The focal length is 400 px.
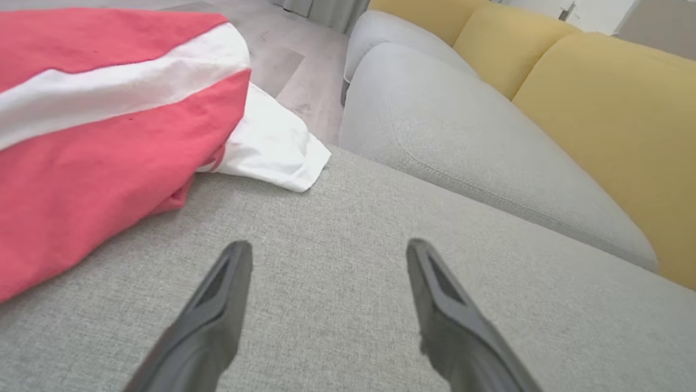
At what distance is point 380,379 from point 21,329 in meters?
0.156

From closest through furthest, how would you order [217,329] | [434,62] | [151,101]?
1. [217,329]
2. [151,101]
3. [434,62]

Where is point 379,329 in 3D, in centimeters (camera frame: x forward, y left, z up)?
(21.6, -1.7, -7.3)

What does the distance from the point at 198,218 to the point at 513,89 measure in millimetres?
1710

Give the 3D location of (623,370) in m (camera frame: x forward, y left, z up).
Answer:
(0.270, -0.190, -0.120)

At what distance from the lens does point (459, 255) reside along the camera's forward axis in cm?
31.2

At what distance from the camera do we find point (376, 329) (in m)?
0.214

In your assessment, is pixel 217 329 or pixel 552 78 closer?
pixel 217 329

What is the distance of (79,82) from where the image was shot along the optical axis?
19.2cm

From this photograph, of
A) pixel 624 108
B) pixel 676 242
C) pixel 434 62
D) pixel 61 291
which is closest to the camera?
pixel 61 291

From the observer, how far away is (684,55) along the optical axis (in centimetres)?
131.2

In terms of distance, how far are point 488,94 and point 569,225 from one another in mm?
718

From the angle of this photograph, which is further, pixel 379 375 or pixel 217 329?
pixel 379 375

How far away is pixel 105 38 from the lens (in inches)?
9.05

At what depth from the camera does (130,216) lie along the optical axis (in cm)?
19.3

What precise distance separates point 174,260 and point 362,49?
1.716m

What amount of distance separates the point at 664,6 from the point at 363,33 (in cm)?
118.0

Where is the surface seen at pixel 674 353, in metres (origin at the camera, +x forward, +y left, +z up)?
(0.321, -0.268, -0.129)

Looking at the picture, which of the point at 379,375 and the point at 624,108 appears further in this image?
the point at 624,108

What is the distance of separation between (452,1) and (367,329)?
2.797 meters

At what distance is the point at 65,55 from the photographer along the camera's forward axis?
0.200 m

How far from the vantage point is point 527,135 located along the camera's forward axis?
3.149 feet

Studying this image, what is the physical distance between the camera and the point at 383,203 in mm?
340
